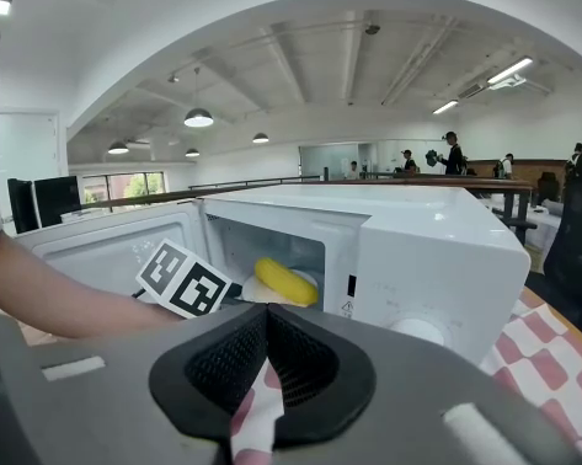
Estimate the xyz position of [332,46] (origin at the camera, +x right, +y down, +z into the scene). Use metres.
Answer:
(0.880, -3.360, 2.408)

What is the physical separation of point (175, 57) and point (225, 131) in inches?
179.53

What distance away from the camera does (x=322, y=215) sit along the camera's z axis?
167 millimetres

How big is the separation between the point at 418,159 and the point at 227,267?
18.994ft

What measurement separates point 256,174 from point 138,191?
12.228 ft

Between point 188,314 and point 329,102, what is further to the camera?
point 329,102

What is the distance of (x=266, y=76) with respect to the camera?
321.0 centimetres

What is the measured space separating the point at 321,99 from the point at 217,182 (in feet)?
13.13

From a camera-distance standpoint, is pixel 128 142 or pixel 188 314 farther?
pixel 128 142

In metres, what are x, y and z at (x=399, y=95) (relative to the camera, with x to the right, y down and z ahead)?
(2.960, -3.470, 3.785)

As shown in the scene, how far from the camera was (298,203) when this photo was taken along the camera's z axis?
0.20 metres

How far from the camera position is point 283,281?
34.9cm

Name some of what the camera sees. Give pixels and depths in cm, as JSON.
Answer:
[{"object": "corn", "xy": [283, 282], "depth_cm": 34.7}]

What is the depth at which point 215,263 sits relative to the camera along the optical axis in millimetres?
392

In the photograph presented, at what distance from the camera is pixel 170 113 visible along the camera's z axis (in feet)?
11.42

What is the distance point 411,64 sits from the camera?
2.56 metres

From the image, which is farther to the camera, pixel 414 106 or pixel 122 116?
pixel 414 106

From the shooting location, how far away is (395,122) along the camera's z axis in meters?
4.37
